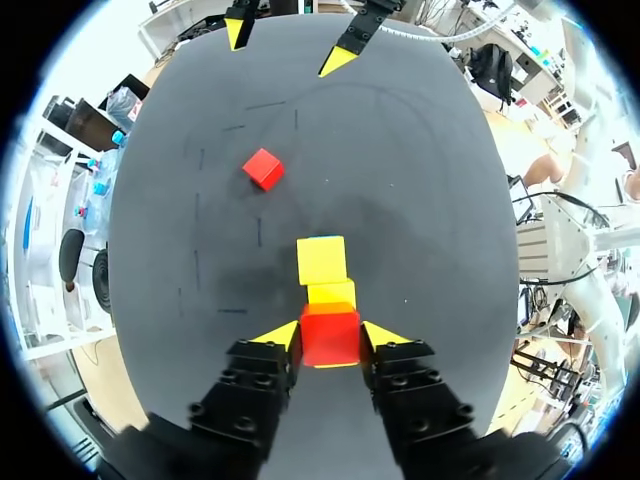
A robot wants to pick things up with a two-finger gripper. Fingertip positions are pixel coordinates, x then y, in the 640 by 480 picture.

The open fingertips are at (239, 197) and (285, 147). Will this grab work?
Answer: Yes

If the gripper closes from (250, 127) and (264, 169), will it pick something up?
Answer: No

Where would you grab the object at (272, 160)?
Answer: [[243, 160], [289, 189]]

